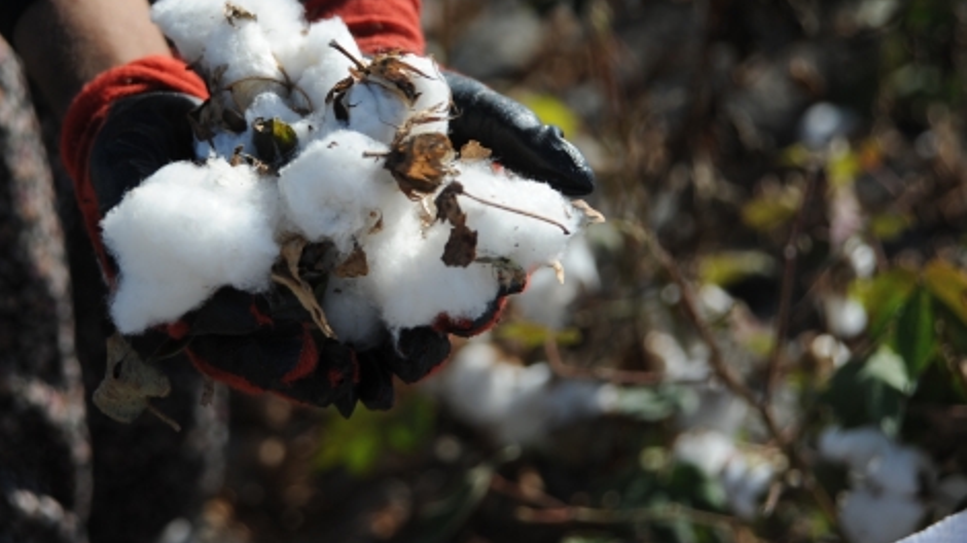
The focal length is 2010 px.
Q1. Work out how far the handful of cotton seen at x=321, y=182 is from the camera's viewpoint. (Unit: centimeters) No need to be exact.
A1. Around 81 cm.

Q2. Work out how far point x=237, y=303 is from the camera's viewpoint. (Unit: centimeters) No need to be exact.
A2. Around 81 cm.

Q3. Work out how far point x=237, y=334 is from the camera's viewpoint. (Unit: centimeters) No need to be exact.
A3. Around 82 cm.

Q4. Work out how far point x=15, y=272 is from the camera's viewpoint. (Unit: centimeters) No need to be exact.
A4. Around 109 cm.

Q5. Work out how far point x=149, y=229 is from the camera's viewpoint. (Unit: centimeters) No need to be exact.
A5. Around 81 cm.

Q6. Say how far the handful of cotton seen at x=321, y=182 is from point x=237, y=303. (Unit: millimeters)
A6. Around 60 mm.

